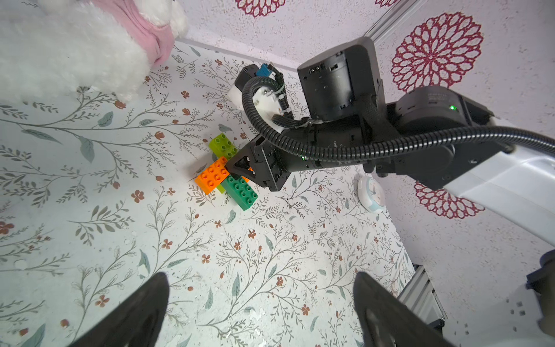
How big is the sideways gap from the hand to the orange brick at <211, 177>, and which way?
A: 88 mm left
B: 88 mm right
A
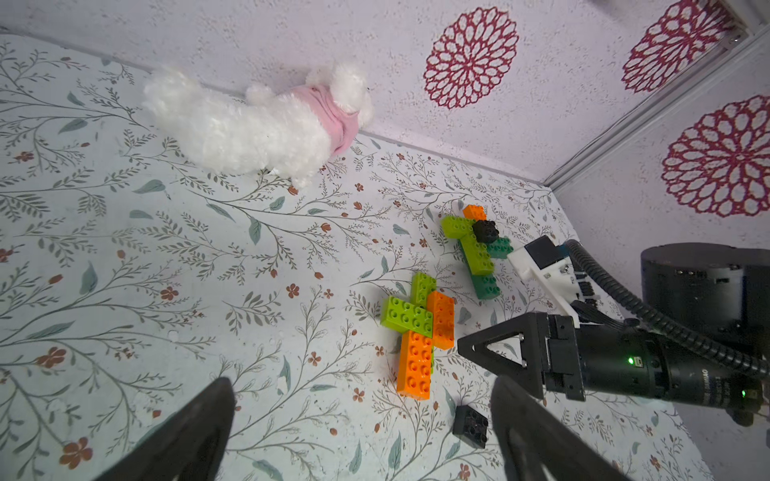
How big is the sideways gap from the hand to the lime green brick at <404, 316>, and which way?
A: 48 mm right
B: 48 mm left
A
